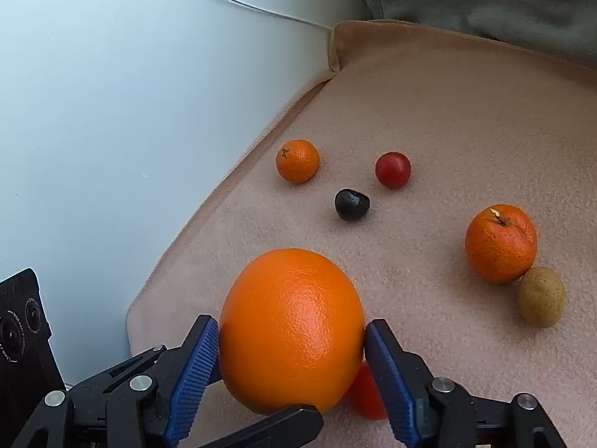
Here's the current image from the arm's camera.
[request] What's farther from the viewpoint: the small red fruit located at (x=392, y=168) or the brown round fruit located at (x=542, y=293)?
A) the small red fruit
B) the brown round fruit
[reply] A
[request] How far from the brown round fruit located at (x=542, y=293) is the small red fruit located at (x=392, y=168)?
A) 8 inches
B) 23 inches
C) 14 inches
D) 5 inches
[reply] D
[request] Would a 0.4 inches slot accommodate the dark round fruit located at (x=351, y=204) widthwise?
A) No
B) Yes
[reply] A
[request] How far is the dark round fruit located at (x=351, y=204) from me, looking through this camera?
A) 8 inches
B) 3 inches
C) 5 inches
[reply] A
